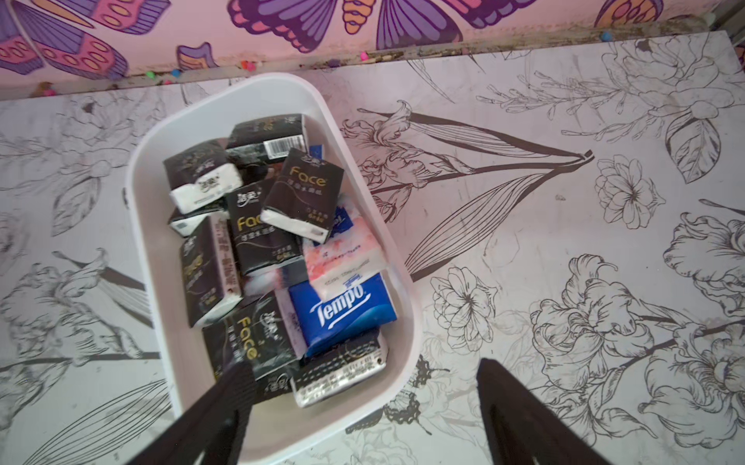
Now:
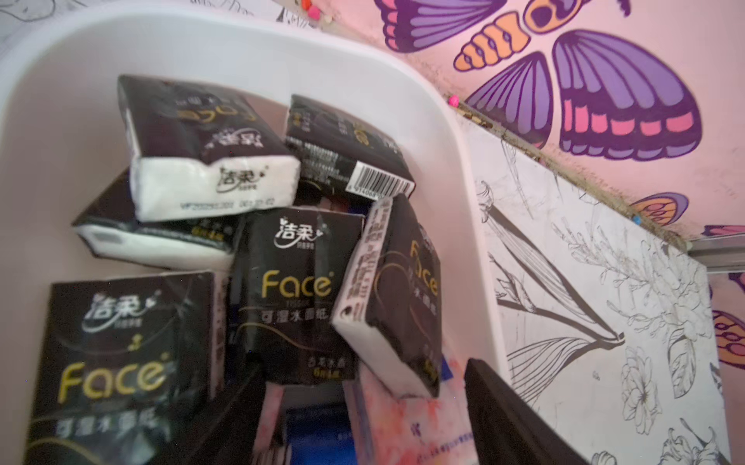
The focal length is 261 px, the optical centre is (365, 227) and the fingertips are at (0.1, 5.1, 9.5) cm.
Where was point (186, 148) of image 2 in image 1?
[186, 180]
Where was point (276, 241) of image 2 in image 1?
[238, 204]
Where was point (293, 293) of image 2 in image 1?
[253, 224]
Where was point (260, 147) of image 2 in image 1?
[212, 166]
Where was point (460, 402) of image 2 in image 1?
[356, 235]
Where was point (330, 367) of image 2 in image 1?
[283, 252]
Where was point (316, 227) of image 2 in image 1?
[257, 191]
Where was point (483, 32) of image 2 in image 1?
[345, 1]
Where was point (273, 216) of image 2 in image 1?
[235, 194]
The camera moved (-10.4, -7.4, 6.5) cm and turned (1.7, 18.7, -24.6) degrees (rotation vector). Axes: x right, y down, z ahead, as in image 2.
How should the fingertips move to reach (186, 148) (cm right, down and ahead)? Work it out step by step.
Same point in image 1: (186, 180)
Lens distortion: small
Corrected for the turn = (186, 180) rotated by (-1.7, -18.7, 24.6) degrees = (78, 59)
Shift in x = 78 - 186 = -108 px
Pixels from centre = 78 - 365 = -287 px
Depth = (focal length · move right - pixels from centre · move ahead) / shift = (261 · (-10.4) - (-287) · 6.5) / (-108) = (-2714.4 - (-1865.5)) / (-108) = -848.9 / (-108) = 7.9 cm
Right of the camera ≈ -5.4 cm
Down from the camera ≈ -2.2 cm
Offset = (right, down, depth) - fingertips = (-5.4, -2.2, 7.9) - (0.1, 5.1, 9.5) = (-5.5, -7.3, -1.6) cm
Between the fingers? no
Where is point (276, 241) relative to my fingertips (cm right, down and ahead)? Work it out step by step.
Same point in image 1: (238, 204)
Lens distortion: small
Corrected for the turn = (238, 204) rotated by (-1.7, -18.7, 24.6) degrees = (139, 123)
Shift in x = 139 - 276 = -137 px
Pixels from centre = 139 - 365 = -226 px
Depth = (focal length · move right - pixels from centre · move ahead) / shift = (261 · (-10.4) - (-226) · 6.5) / (-137) = (-2714.4 - (-1469)) / (-137) = -1245.4 / (-137) = 9.1 cm
Right of the camera = (x - centre x) · depth / focal length = (276 - 365) · 9.1 / 261 = -3.1 cm
Down from the camera = (y - centre y) · depth / focal length = (241 - 227) · 9.1 / 261 = 0.5 cm
Offset = (right, down, depth) - fingertips = (-3.1, 0.5, 9.1) - (0.1, 5.1, 9.5) = (-3.2, -4.6, -0.4) cm
Between the fingers? no
